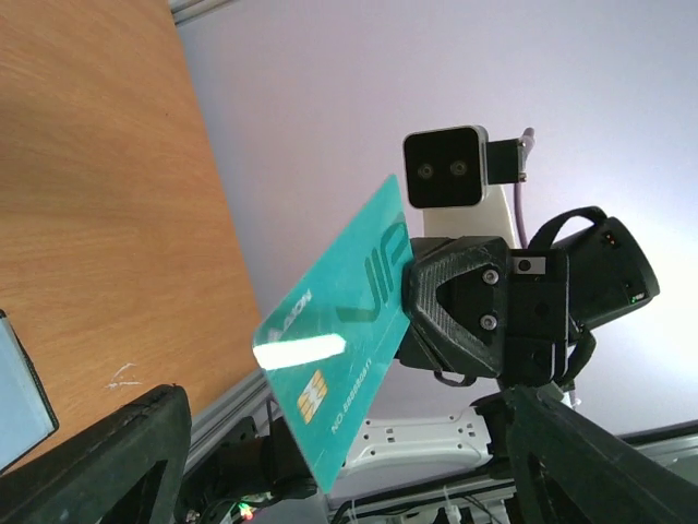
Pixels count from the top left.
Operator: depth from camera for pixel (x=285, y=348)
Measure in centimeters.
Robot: About 9.0cm.
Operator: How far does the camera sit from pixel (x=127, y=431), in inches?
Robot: About 2.8in.
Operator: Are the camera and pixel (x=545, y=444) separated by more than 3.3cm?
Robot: Yes.
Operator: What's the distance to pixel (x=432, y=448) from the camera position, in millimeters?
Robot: About 492mm.
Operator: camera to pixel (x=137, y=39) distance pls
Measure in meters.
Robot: About 0.633m.
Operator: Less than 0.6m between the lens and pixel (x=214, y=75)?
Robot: No.
